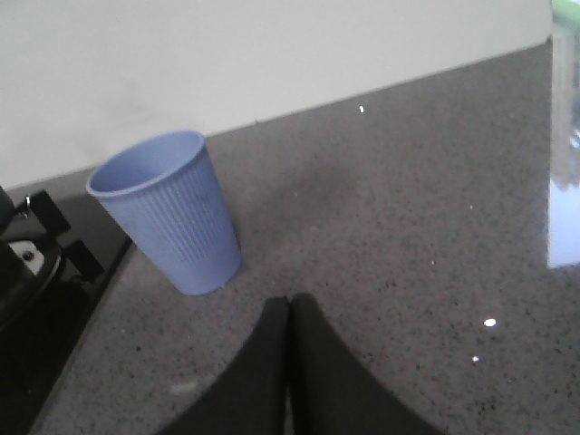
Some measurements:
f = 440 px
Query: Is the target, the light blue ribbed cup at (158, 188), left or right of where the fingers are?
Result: left
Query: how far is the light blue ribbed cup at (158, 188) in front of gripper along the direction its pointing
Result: 15.5 centimeters
